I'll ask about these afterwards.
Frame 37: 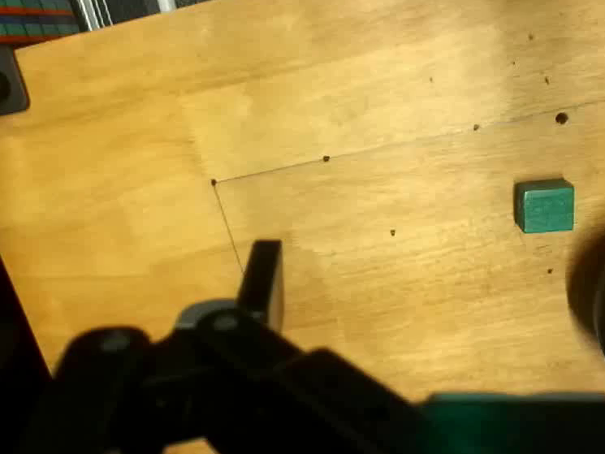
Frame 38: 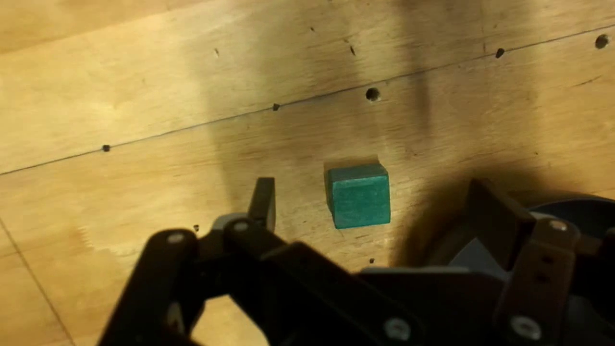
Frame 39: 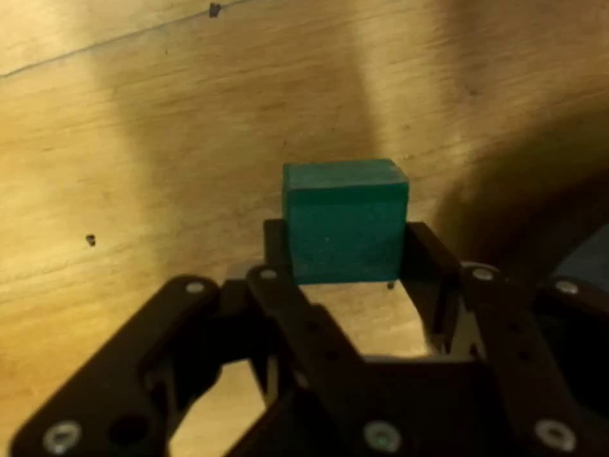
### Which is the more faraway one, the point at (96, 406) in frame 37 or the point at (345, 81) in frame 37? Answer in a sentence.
The point at (345, 81) in frame 37 is further.

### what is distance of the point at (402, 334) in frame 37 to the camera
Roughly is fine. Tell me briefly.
About 21 inches from the camera.

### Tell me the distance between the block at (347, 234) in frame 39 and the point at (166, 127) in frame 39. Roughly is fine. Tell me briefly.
Around 4 inches, point to point.

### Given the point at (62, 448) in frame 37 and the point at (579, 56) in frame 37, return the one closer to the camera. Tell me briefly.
Closer: the point at (62, 448) in frame 37

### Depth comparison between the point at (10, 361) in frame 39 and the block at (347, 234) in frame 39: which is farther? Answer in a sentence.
The point at (10, 361) in frame 39 is further.

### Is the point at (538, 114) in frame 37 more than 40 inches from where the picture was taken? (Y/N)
N.

